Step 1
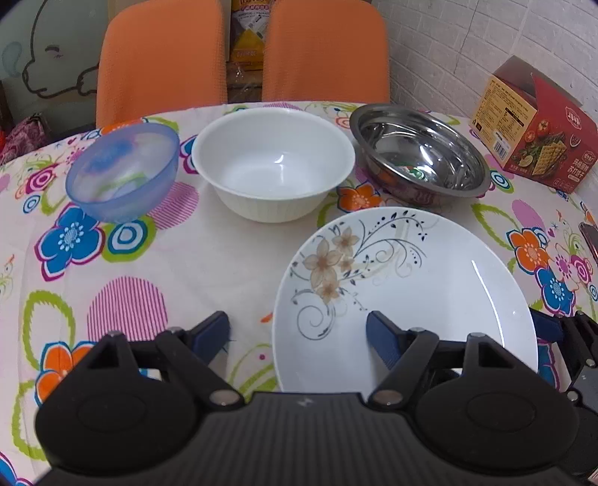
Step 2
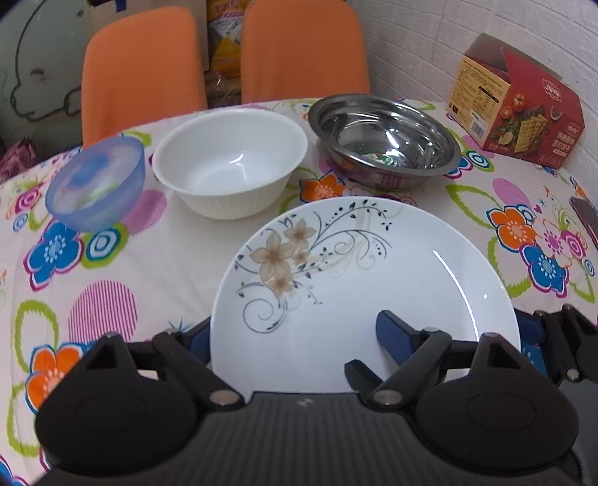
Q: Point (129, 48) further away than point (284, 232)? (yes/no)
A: Yes
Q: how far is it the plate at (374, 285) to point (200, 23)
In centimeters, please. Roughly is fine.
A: 102
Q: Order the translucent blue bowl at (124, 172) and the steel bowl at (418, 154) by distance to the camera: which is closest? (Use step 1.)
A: translucent blue bowl
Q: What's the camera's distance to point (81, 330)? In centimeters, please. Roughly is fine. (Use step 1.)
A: 13
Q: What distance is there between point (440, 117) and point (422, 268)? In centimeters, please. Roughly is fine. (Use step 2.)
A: 31
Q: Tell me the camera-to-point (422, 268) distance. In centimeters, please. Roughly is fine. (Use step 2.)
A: 17
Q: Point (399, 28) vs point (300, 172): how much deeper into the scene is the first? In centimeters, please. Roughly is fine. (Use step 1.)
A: 50
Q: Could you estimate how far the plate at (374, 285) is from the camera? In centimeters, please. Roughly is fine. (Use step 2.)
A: 17
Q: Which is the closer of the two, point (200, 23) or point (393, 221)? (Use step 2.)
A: point (393, 221)
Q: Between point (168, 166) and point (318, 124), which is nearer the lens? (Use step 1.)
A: point (168, 166)
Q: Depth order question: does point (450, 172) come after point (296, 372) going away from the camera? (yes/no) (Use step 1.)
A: Yes
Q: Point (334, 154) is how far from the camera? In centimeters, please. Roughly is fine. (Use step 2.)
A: 22
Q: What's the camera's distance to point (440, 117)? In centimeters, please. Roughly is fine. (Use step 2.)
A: 36
